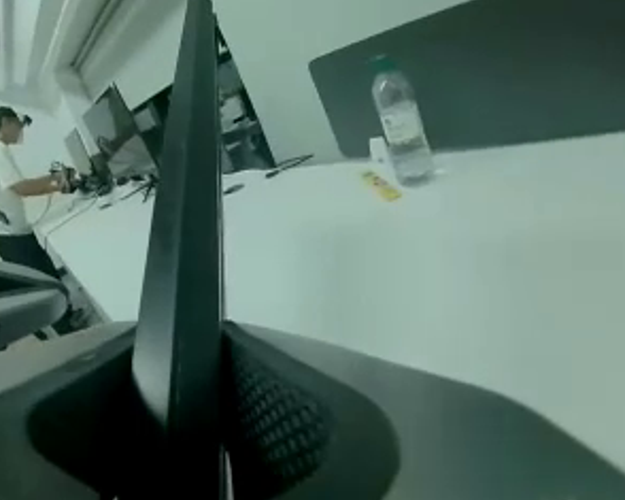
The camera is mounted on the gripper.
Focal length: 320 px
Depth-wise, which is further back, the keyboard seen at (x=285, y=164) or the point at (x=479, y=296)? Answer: The keyboard seen at (x=285, y=164).
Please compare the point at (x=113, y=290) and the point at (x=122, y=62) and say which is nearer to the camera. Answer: The point at (x=113, y=290).
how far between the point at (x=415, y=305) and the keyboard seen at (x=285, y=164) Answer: Around 63.4cm.
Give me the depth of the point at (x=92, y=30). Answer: Around 135.8cm.
